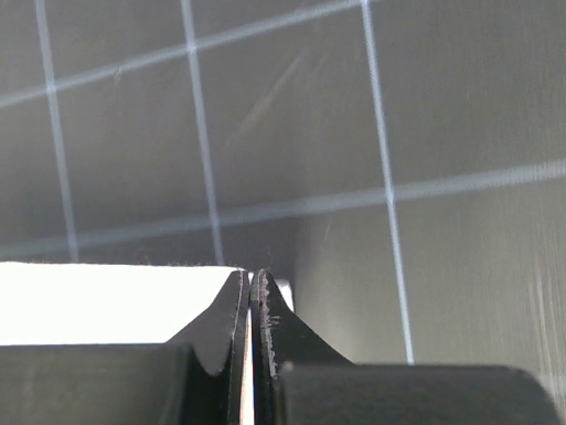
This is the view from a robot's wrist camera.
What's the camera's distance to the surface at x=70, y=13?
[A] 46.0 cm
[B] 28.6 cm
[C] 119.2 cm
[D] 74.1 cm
B
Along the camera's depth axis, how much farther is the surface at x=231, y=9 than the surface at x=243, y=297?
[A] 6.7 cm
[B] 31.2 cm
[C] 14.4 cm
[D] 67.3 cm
C
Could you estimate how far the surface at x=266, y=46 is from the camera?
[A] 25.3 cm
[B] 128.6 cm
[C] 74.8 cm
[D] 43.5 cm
A
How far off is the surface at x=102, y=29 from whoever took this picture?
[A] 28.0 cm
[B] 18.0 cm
A
